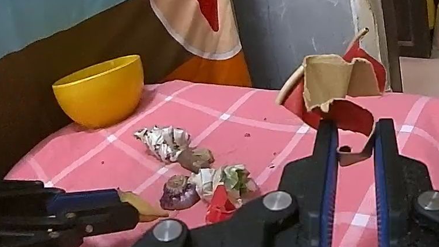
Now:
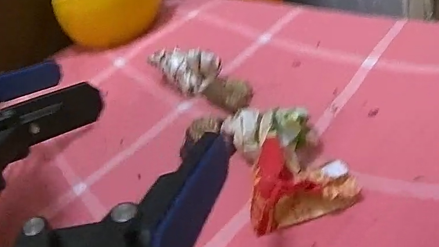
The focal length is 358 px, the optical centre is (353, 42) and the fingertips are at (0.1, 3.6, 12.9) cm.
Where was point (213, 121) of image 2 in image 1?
[182, 178]
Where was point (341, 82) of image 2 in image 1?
[280, 146]
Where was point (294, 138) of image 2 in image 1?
[236, 185]
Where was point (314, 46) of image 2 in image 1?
[262, 120]
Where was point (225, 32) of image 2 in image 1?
[194, 113]
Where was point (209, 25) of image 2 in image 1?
[181, 107]
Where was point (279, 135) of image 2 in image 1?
[226, 183]
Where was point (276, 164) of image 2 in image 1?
[221, 201]
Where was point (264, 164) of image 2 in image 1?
[213, 203]
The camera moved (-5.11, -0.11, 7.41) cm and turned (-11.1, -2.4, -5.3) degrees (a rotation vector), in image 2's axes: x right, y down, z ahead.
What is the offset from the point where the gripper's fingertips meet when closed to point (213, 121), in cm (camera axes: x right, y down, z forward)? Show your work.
In image 1: (182, 178)
Lens distortion: too large to triangulate
Depth by eye ≈ 20.3 cm
Right of the camera ≈ -8.5 cm
Down from the camera ≈ 4.8 cm
From the fingertips = (right, down, depth) − fingertips = (-8.5, 4.8, 20.3) − (0.1, 3.6, 12.9) = (-8.6, 1.2, 7.4) cm
Would closing now pinch that exact spot? no
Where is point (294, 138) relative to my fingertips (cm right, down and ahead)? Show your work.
In image 1: (236, 185)
Lens distortion: too large to triangulate
Depth by eye ≈ 18.4 cm
Right of the camera ≈ -3.1 cm
Down from the camera ≈ 5.1 cm
From the fingertips = (right, down, depth) − fingertips = (-3.1, 5.1, 18.4) − (0.1, 3.6, 12.9) = (-3.2, 1.5, 5.5) cm
Would closing now pinch that exact spot? no
